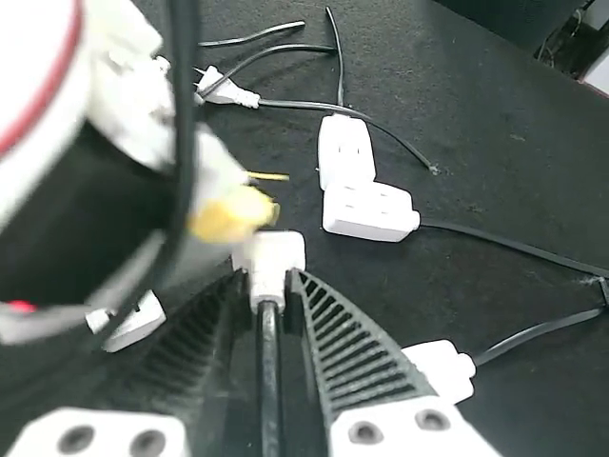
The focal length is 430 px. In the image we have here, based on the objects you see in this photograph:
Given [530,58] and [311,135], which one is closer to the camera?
[311,135]

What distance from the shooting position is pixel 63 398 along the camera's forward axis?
0.192m

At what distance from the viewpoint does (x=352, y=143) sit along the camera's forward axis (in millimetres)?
269

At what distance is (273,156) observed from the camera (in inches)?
10.96

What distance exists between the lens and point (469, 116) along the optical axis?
1.074 feet

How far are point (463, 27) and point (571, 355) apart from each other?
28.5 centimetres

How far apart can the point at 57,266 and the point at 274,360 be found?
0.057 meters

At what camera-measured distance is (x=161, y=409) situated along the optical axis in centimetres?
8.0

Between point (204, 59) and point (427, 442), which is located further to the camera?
point (204, 59)

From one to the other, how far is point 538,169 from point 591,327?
0.375 feet

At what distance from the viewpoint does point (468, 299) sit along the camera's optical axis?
25.1cm

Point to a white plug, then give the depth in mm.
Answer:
[269, 253], 139 mm

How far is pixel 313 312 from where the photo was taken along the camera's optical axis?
109mm

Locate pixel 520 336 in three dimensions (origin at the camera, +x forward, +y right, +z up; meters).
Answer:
(0.244, 0.124, -0.064)

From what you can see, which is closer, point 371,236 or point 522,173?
point 371,236

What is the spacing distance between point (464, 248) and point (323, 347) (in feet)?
0.646

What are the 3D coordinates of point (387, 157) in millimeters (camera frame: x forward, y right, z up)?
(294, 60, 45)

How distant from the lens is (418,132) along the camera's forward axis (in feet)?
1.018
